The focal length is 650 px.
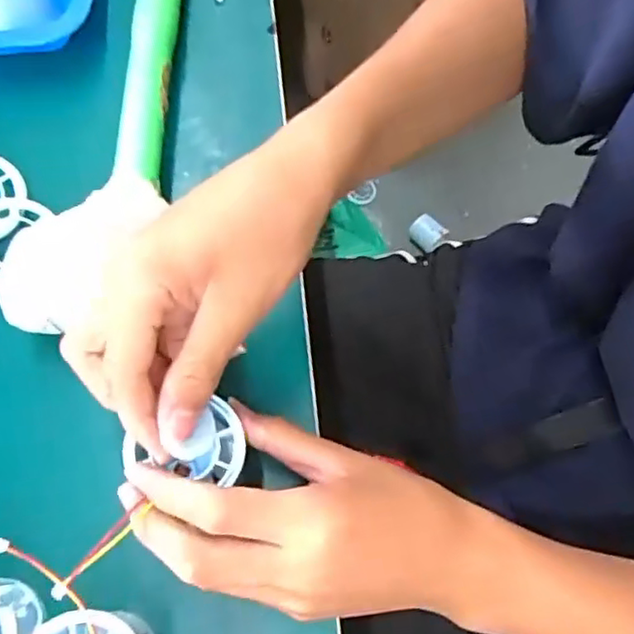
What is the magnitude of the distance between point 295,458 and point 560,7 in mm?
256

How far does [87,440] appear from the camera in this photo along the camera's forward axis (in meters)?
0.347

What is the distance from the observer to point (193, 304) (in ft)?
0.887

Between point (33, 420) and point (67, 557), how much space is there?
0.075 m

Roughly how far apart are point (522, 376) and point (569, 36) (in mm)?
245

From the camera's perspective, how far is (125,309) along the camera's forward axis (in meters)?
0.252

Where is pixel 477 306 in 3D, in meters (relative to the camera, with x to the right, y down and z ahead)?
(0.130, -0.008, 0.544)

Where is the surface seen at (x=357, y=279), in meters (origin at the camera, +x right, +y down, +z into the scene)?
(0.037, -0.035, 0.624)

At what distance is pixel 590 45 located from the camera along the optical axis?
32.3 centimetres

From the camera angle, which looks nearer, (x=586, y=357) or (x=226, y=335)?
(x=226, y=335)

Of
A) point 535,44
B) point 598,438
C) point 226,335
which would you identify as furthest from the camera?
point 598,438

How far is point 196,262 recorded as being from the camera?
256 mm

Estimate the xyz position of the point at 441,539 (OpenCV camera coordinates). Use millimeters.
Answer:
(55, 100, 293)

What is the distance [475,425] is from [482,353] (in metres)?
0.058

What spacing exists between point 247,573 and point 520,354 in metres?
0.305

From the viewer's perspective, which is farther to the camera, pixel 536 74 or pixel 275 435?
pixel 536 74

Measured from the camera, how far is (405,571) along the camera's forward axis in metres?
0.287

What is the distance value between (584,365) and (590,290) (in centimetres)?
8.0

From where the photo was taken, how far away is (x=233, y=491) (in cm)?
26.9

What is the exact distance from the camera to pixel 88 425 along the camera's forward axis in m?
0.349

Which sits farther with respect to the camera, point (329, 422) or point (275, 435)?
point (329, 422)

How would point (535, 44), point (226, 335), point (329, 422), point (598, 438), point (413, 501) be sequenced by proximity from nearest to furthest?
point (226, 335) < point (413, 501) < point (535, 44) < point (598, 438) < point (329, 422)

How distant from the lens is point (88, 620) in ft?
0.880
